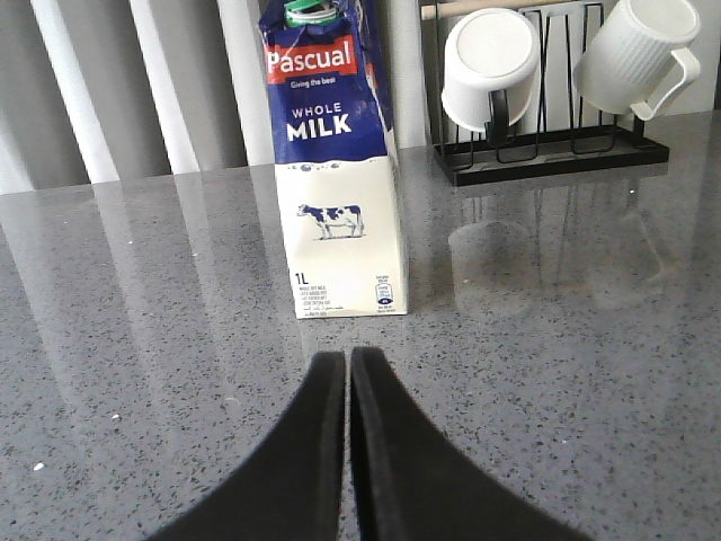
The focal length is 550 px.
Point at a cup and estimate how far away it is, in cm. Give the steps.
Location: (647, 34)
Endpoints: (602, 27), (687, 85)
Size in the image = sqrt((687 - 602)**2 + (85 - 27)**2) = 103 px
Physical size ~ 9.7 cm
Depth = focal length * physical size / size in the image = 550 * 9.7 / 103 = 51.8 cm
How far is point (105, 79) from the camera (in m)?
0.73
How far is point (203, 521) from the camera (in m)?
0.06
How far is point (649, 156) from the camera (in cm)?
58.5
